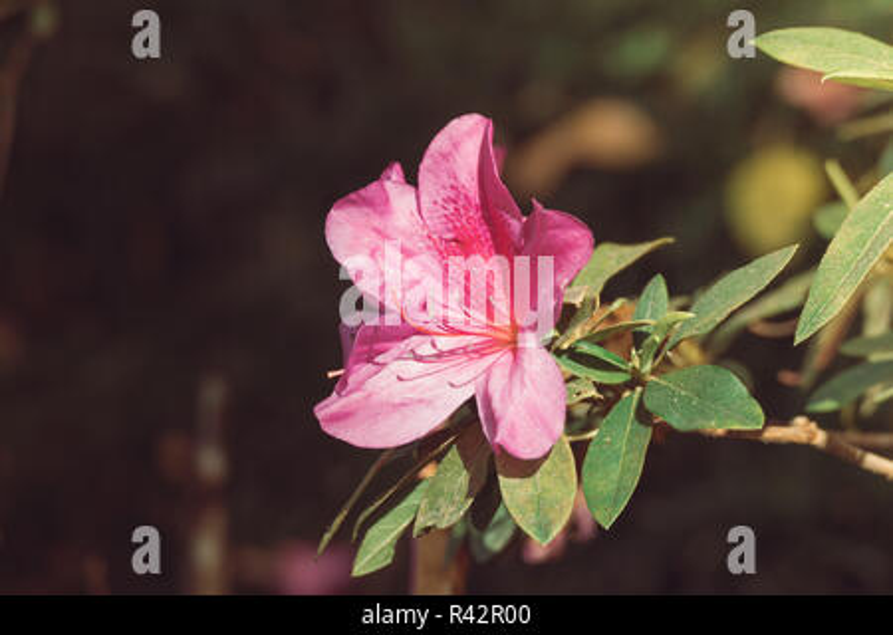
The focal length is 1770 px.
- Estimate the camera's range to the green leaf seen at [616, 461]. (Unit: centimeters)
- approx. 31.0 centimeters
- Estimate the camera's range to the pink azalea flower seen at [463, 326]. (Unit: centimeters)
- approx. 33.4 centimeters
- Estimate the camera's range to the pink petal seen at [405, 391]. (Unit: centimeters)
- approx. 32.2 centimeters
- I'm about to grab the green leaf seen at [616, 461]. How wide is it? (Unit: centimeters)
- approx. 1.0 centimeters
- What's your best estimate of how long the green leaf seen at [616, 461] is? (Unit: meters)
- approx. 0.024 meters
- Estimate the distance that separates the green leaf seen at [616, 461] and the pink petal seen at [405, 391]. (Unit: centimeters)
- approx. 4.1 centimeters
